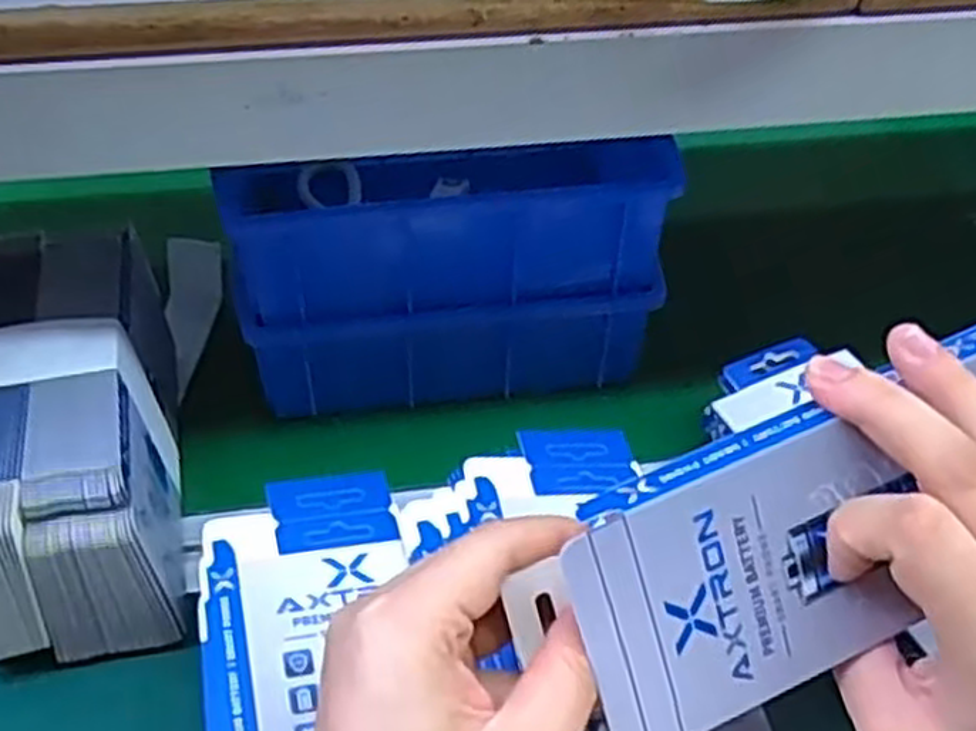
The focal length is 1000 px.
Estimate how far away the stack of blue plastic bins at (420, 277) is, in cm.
49.1
